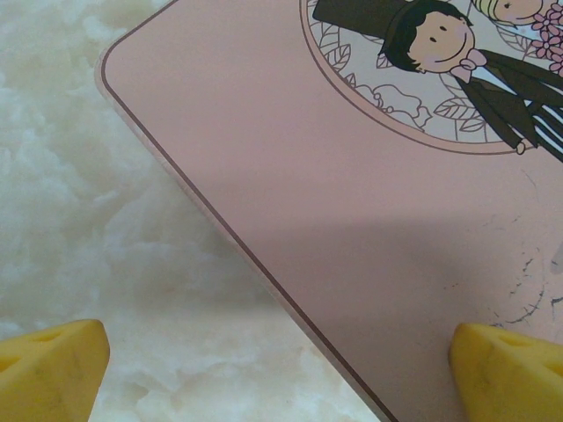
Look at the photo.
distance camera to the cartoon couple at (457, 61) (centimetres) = 10.4
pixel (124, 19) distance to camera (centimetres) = 23.3
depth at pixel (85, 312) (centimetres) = 18.6
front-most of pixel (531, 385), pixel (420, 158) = pixel (531, 385)
